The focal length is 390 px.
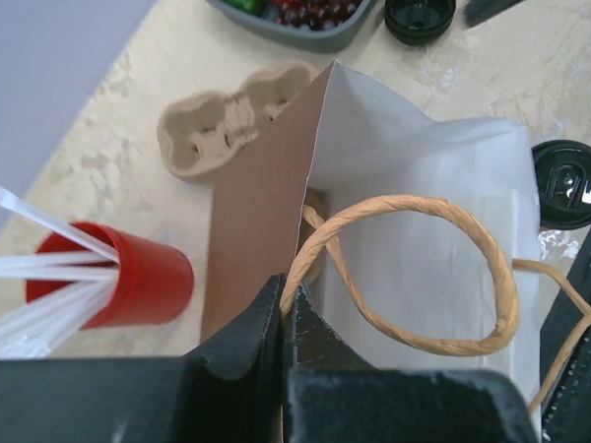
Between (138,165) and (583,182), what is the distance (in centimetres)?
54.4

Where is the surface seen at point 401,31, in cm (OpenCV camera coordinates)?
(13.7, -24.5, 49.0)

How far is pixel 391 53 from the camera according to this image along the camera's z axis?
1.707 feet

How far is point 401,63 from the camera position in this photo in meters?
0.514

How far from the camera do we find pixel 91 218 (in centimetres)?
56.1

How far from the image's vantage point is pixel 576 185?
0.342m

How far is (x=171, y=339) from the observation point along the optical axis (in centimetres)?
49.7

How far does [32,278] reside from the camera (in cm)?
37.7

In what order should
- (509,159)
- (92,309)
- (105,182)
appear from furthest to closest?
(105,182), (92,309), (509,159)

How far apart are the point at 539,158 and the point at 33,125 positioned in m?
0.647

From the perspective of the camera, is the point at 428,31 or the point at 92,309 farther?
the point at 428,31

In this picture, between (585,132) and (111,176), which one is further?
(111,176)

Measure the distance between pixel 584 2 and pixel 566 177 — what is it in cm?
30.2

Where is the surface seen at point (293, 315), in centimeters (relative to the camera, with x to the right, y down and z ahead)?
(-0.1, 2.5, 10.3)

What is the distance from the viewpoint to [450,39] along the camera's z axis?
1.662ft

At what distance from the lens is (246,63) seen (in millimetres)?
565

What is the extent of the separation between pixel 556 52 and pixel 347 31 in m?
0.268

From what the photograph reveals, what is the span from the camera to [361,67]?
0.525m

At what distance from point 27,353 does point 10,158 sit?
0.361 m

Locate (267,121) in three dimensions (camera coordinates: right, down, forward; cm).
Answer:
(-3.5, -12.6, 48.7)

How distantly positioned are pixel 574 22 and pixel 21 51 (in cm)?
71.4

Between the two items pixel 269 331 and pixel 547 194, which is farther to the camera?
pixel 547 194

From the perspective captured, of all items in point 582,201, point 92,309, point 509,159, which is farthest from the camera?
point 92,309
